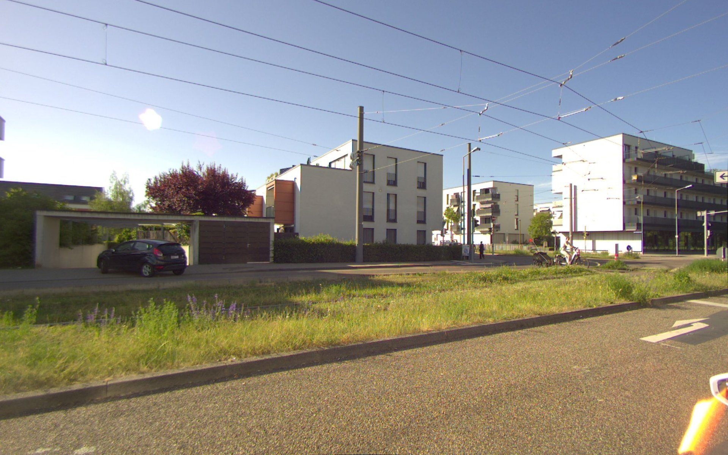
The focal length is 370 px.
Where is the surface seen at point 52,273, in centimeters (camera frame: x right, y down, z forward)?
(-1199, 160, 1427)

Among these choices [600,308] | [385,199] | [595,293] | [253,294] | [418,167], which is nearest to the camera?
[600,308]

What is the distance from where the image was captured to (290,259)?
883 inches

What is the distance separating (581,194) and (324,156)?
43981mm

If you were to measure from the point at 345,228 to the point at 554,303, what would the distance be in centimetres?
2229

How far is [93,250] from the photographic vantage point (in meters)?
29.6

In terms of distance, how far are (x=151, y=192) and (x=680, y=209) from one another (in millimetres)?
75617

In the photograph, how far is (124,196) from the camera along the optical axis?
50624 mm

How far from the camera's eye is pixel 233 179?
1160 inches

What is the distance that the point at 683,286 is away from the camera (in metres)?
9.79

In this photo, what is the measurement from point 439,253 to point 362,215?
6.72 m

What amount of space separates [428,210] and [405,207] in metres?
2.59

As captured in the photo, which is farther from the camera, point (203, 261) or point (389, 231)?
point (389, 231)

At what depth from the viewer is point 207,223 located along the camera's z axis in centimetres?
2043

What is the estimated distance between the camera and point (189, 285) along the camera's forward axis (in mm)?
11143

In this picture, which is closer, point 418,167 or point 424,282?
point 424,282

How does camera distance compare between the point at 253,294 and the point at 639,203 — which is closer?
the point at 253,294

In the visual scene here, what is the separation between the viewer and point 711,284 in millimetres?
10232

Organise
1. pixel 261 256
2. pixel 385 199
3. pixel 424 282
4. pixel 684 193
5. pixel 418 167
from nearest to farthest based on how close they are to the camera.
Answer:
1. pixel 424 282
2. pixel 261 256
3. pixel 385 199
4. pixel 418 167
5. pixel 684 193

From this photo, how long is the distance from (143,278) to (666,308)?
47.3ft

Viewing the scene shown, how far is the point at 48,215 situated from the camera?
18.1 meters

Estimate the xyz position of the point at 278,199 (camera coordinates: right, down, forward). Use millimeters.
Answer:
(-6447, -2167, 27295)

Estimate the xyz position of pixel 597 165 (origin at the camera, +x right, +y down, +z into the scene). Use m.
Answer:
(34.36, -9.32, 55.57)
